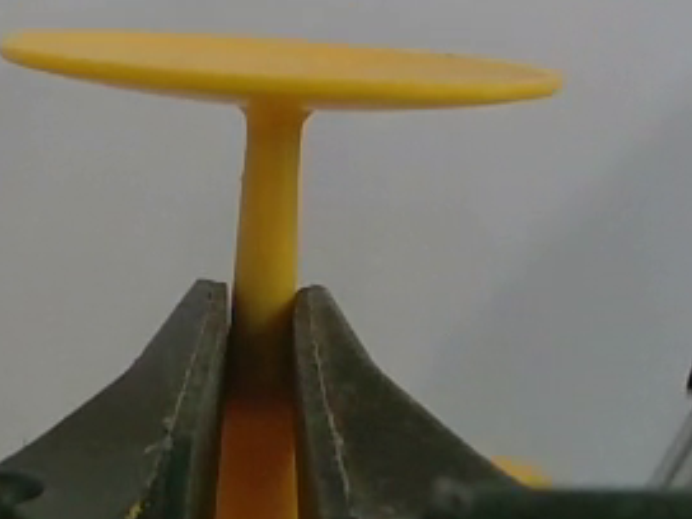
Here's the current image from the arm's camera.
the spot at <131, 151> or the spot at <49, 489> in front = The spot at <49, 489>
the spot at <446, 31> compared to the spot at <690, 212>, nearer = The spot at <446, 31>
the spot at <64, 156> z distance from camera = 53.4cm
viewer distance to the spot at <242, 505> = 13.1cm
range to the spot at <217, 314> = 12.9cm
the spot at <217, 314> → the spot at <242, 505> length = 2.5cm
